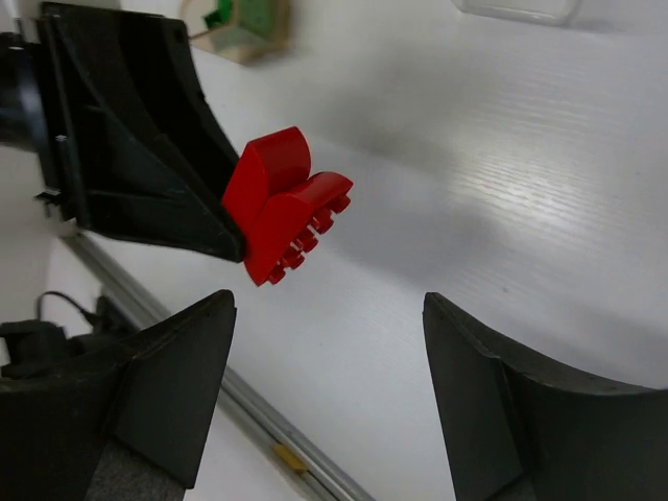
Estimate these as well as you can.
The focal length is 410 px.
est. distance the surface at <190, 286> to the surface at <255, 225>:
12.5 in.
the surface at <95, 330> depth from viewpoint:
22.7 in.
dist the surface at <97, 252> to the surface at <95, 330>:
4.8 in.
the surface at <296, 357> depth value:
14.4 in.
